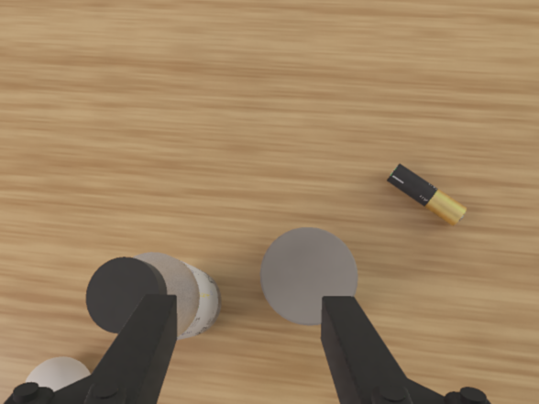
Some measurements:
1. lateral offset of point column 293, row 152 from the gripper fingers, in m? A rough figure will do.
Close to 0.03 m right.
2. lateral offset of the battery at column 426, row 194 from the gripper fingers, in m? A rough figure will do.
Close to 0.11 m right.
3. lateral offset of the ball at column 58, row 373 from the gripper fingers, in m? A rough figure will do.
Close to 0.11 m left.
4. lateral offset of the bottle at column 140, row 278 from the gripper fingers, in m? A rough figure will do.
Close to 0.04 m left.
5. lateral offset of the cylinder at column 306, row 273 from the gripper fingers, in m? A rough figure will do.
Close to 0.03 m right.
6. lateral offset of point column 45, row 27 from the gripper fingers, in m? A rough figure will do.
Close to 0.16 m left.
